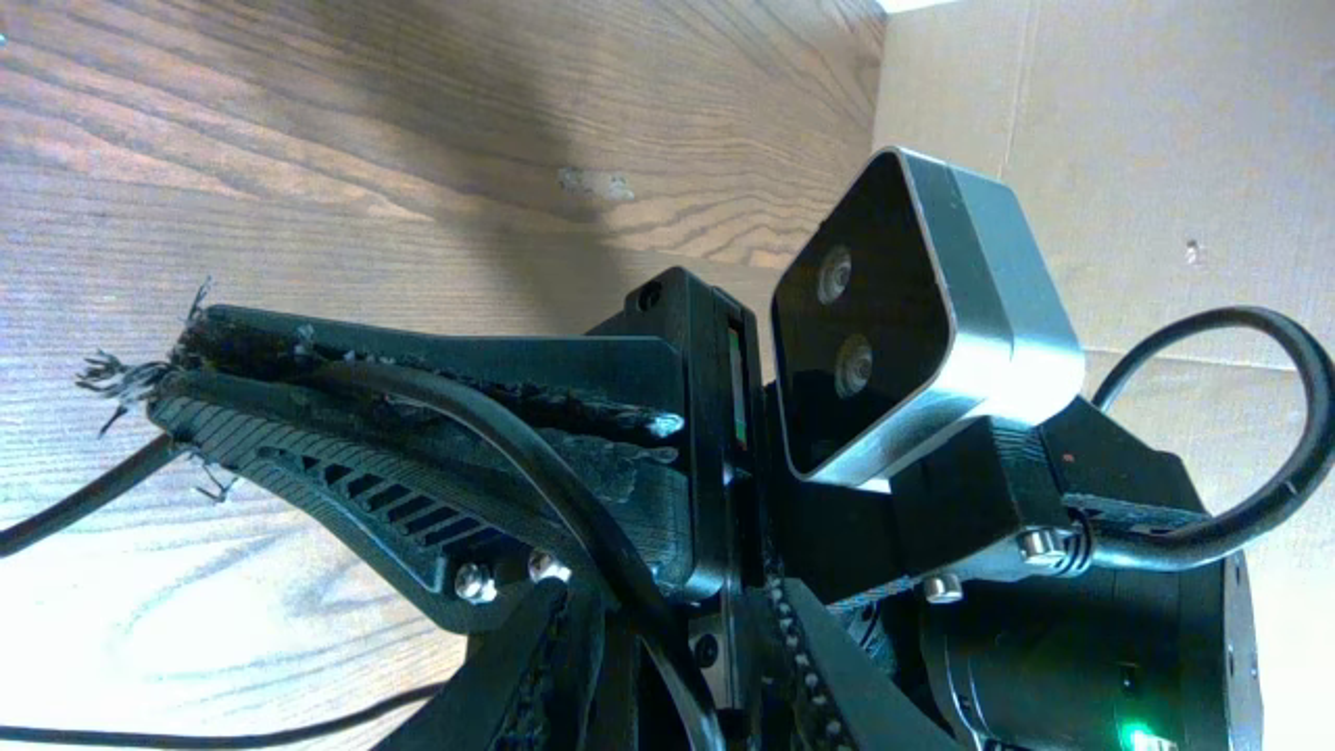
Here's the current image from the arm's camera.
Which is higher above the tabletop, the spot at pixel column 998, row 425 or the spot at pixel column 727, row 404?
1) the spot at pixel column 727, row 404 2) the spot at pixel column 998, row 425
2
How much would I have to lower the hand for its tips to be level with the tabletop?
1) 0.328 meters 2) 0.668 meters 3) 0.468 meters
1
